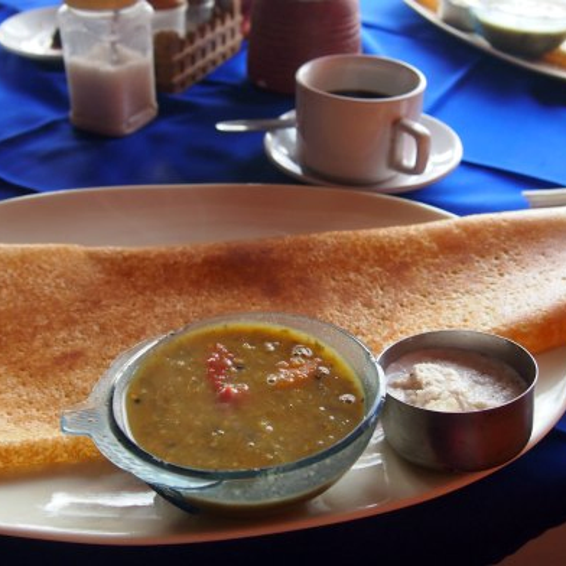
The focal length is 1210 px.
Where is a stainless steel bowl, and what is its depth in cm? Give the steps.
Location: (461, 426)
Opposite edges: (387, 441), (536, 379)
Apparent size = sqrt((536 - 387)**2 + (441 - 379)**2) = 161 px
Real size ~ 7.1 cm
Distance from the camera = focal length * real size / apparent size = 1210 * 7.1 / 161 = 53.4 cm
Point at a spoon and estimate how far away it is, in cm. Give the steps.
Location: (256, 124)
Opposite edges: (215, 127), (295, 122)
Apparent size = sqrt((295 - 215)**2 + (127 - 122)**2) = 80 px
Real size ~ 5.6 cm
Distance from the camera = focal length * real size / apparent size = 1210 * 5.6 / 80 = 84.7 cm
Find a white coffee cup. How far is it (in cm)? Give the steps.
Location: (360, 119)
Opposite edges: (296, 85), (429, 155)
Apparent size = sqrt((429 - 296)**2 + (155 - 85)**2) = 150 px
Real size ~ 9.7 cm
Distance from the camera = focal length * real size / apparent size = 1210 * 9.7 / 150 = 78.2 cm
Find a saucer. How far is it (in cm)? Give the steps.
Location: (393, 185)
Opposite edges: (269, 158), (459, 160)
Apparent size = sqrt((459 - 269)**2 + (160 - 158)**2) = 190 px
Real size ~ 13.0 cm
Distance from the camera = focal length * real size / apparent size = 1210 * 13.0 / 190 = 82.8 cm
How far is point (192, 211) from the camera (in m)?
0.75
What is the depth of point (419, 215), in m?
0.73
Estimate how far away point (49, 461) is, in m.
0.57
